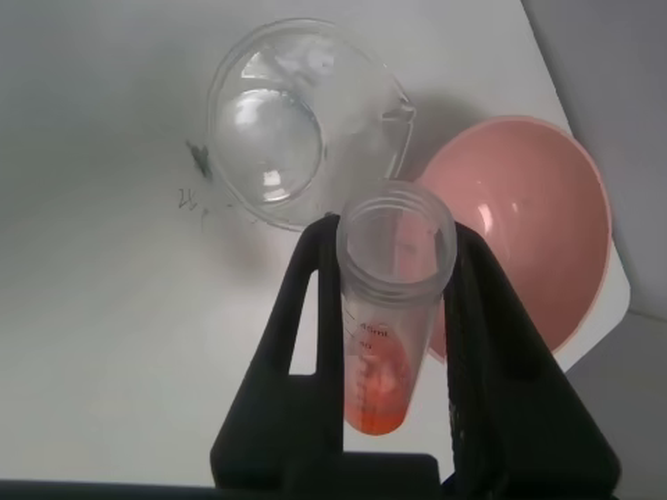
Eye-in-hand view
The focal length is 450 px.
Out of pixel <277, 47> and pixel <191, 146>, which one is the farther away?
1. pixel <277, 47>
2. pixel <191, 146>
2.
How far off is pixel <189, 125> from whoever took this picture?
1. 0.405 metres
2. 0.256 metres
2.
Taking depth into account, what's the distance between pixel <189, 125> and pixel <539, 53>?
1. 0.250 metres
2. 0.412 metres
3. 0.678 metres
1.
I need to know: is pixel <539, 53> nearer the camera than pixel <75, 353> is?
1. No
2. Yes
1.
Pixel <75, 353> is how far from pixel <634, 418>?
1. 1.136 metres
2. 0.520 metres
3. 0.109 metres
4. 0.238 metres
2.
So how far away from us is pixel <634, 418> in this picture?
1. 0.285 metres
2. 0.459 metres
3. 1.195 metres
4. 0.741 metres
2.
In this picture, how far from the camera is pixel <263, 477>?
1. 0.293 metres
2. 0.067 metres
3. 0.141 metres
2.
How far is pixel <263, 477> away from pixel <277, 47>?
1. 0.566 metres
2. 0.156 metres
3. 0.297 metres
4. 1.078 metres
2.
